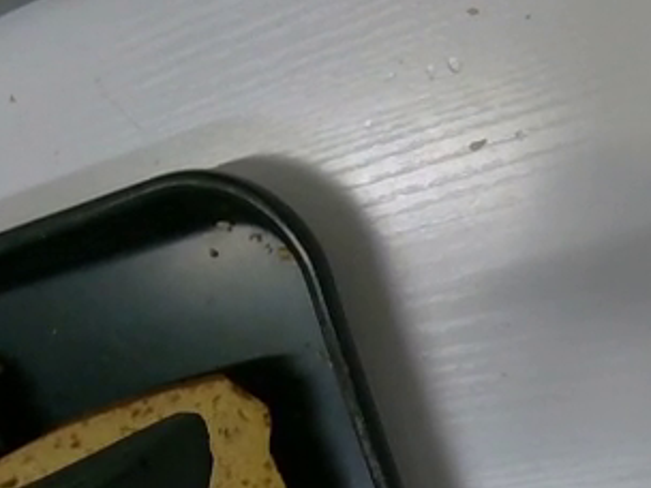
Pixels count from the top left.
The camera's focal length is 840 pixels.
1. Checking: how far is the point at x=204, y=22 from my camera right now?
Maybe 0.252 m.
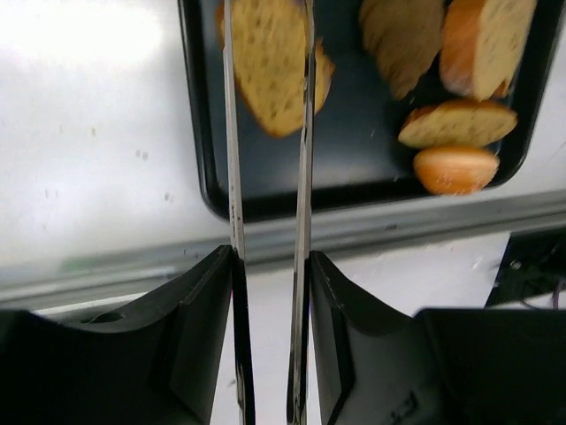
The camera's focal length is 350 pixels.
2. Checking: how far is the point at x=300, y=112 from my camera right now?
Maybe 0.273 m.
